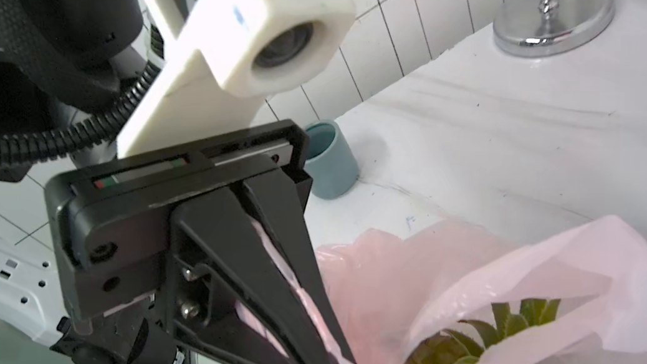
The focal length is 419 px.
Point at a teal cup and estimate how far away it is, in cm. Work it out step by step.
Pixel: (328, 161)
Edges: (316, 123), (341, 195)
Span in the image = sqrt((341 - 316)^2 + (195 - 123)^2) = 76 px
True span: about 9.7 cm
Distance = focal length * true span / span in the image = 419 * 9.7 / 76 = 53.5 cm
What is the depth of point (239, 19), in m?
0.097
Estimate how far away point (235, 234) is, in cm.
13.7
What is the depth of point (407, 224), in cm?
48.5
